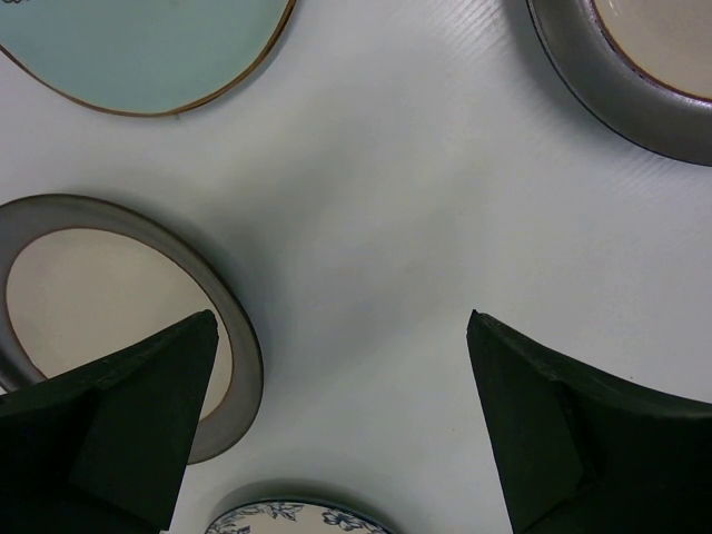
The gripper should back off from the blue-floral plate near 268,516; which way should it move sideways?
right
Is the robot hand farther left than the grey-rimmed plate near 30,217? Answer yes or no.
no
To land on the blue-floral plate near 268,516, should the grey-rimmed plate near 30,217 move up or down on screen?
down
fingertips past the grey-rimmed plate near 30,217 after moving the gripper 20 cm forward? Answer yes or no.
yes
